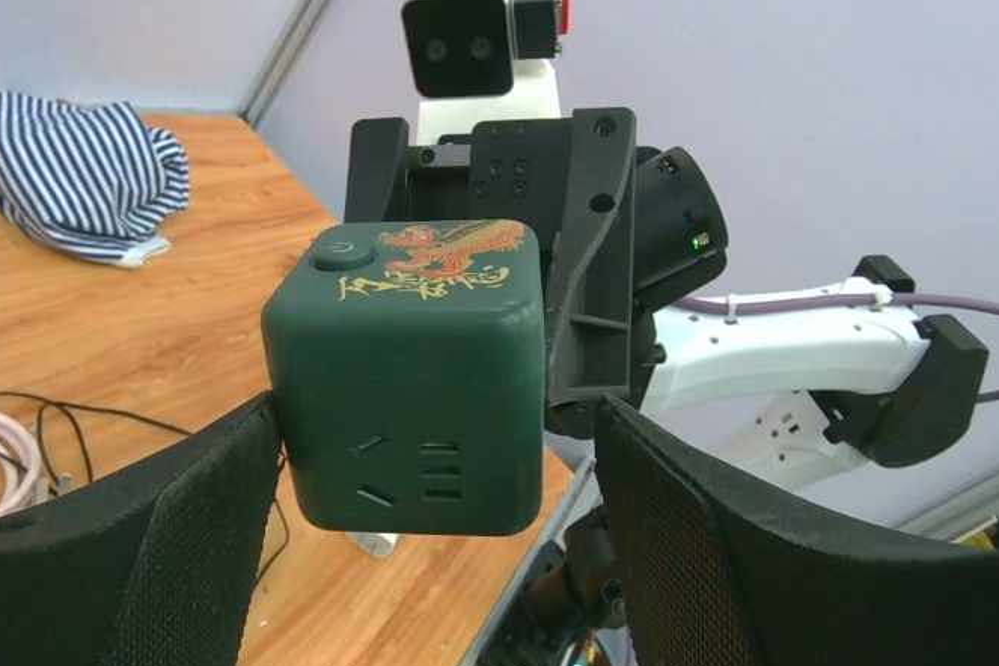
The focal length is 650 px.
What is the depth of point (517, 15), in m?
0.250
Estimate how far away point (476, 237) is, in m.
0.143
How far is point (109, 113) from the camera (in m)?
0.605
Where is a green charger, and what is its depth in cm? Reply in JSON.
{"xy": [404, 309], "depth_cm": 11.7}
